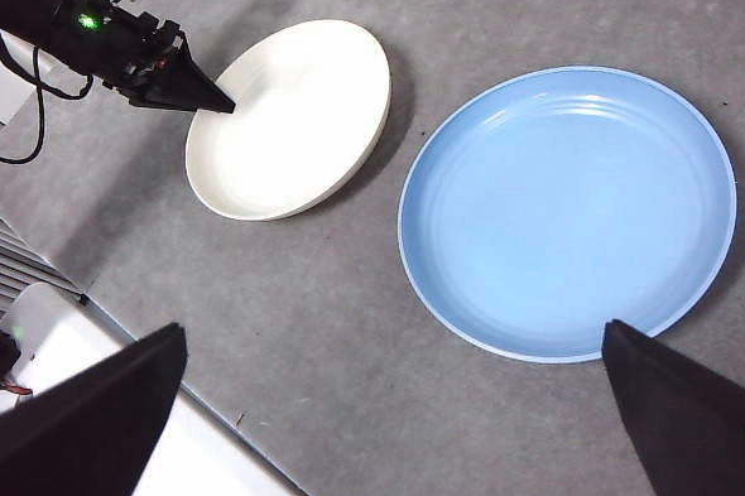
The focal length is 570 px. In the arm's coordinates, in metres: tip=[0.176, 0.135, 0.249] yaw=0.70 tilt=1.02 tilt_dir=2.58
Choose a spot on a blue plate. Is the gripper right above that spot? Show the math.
Blue plate: pixel (567, 205)
Going straight down, the gripper lands at: (585, 478)
Error right in the picture: about 0.018 m (measured in the arm's xy plane; from this camera angle, the point appears left of the landing spot)
Error up in the picture: about 0.155 m
Picture right, in the arm's axes = (cos(yaw), sin(yaw)) = (cos(0.70), sin(0.70)) = (0.765, 0.644)
Picture up, in the arm's axes = (-sin(yaw), cos(yaw)) = (-0.644, 0.765)
Move = error right * picture right + error up * picture up = 0.018 * (0.765, 0.644) + 0.155 * (-0.644, 0.765) = (-0.086, 0.130) m
Goal = tip + move = (0.176, 0.135) + (-0.086, 0.130) = (0.090, 0.265) m
Length of the move = sqrt((-0.086)^2 + 0.130^2) = 0.156 m
Lined up (within 0.02 m)? 0.156 >= 0.02, so no
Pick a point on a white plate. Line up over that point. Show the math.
White plate: pixel (309, 88)
Going straight down, the gripper lands at: (585, 478)
Error right in the picture: about -0.179 m
Error up in the picture: about 0.320 m
Picture right, in the arm's axes = (cos(yaw), sin(yaw)) = (cos(0.70), sin(0.70)) = (0.765, 0.644)
Picture up, in the arm's axes = (-sin(yaw), cos(yaw)) = (-0.644, 0.765)
Move = error right * picture right + error up * picture up = -0.179 * (0.765, 0.644) + 0.320 * (-0.644, 0.765) = (-0.343, 0.130) m
Goal = tip + move = (0.176, 0.135) + (-0.343, 0.130) = (-0.167, 0.265) m
Length of the move = sqrt((-0.343)^2 + 0.130^2) = 0.367 m
Already lined up (within 0.02 m)? 0.367 >= 0.02, so no
